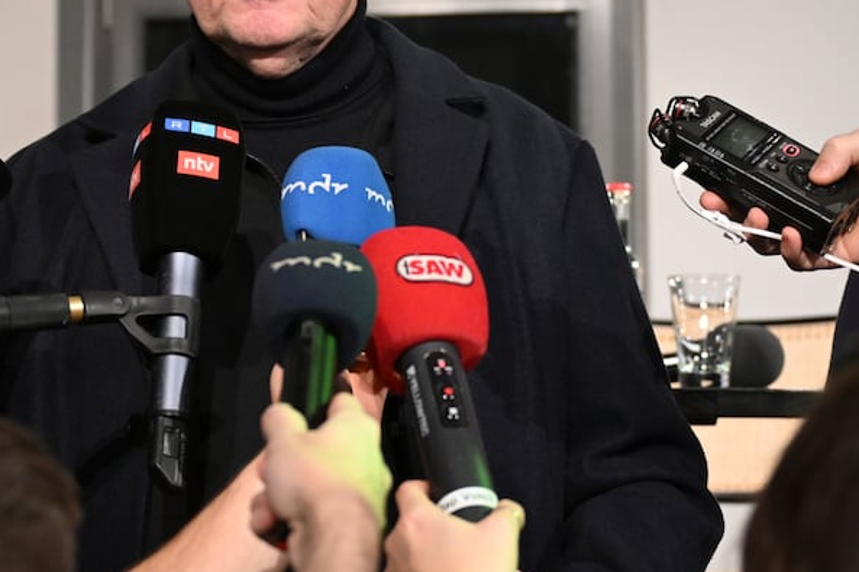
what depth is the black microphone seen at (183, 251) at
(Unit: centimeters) 190.1 centimeters.
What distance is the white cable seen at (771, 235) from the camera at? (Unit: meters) 2.188 meters.
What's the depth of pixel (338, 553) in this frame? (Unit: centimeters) 154.0 centimeters.
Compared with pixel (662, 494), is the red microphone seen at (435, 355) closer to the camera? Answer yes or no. Yes.
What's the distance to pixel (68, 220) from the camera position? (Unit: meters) 2.221 meters.
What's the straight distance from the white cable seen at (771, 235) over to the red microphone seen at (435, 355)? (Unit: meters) 0.545 meters.
